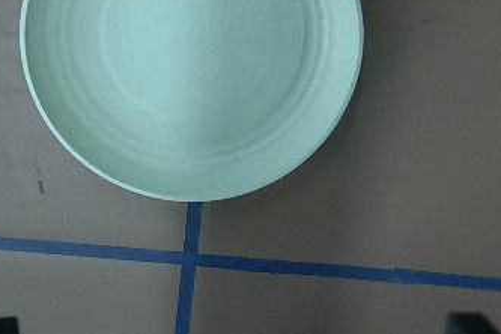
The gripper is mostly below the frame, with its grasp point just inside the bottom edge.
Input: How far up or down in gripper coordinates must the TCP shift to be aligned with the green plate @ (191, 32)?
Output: up 2.3 inches
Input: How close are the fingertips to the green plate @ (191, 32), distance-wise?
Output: about 11.0 inches
